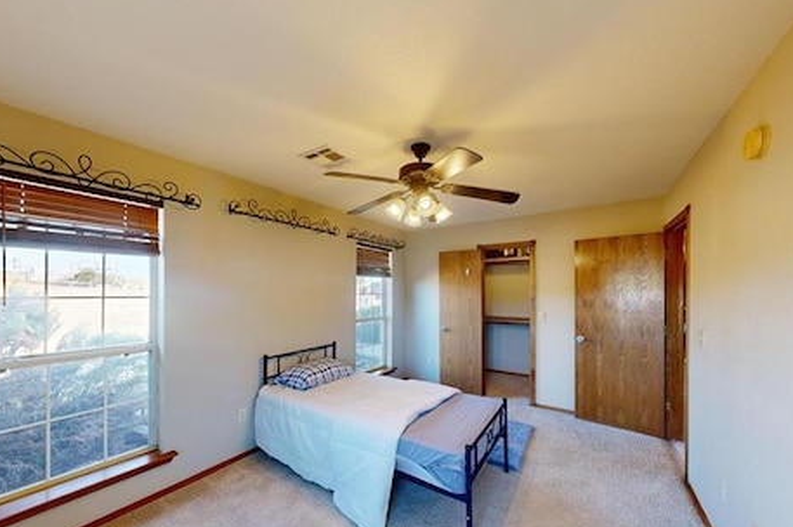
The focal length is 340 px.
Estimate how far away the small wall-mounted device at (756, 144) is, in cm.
140.3
